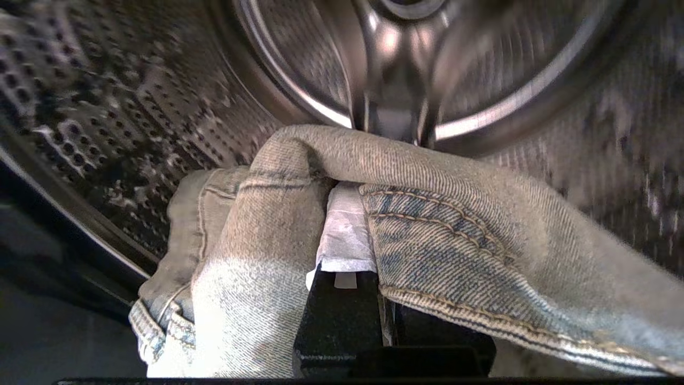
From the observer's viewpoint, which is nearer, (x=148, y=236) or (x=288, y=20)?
(x=148, y=236)

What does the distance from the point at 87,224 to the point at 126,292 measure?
0.160ft

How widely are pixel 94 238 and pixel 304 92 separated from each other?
1.375 feet

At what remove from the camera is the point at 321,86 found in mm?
575

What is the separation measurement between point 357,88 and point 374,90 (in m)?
0.028

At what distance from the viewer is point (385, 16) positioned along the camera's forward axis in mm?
518

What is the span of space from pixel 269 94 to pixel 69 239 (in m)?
0.385

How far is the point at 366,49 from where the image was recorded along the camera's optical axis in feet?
1.802

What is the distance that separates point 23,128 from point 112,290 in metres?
0.109

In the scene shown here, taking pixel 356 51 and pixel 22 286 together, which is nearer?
pixel 22 286

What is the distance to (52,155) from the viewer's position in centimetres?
21.2

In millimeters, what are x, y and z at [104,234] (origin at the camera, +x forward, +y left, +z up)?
(219, 153, -26)

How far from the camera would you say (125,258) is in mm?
223

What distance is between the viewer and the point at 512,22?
19.15 inches

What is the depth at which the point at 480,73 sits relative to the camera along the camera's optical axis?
1.761 feet

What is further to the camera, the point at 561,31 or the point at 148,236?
the point at 561,31

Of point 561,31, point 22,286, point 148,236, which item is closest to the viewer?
point 22,286

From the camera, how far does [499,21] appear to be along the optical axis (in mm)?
495

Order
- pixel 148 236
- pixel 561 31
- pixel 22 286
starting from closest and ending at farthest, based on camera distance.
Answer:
pixel 22 286, pixel 148 236, pixel 561 31

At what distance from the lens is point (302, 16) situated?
506mm

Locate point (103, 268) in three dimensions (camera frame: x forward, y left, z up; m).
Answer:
(0.211, 0.148, -0.046)

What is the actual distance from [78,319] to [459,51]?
556 millimetres

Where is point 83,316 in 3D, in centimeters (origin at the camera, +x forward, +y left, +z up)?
(19.3, 14.7, -6.9)
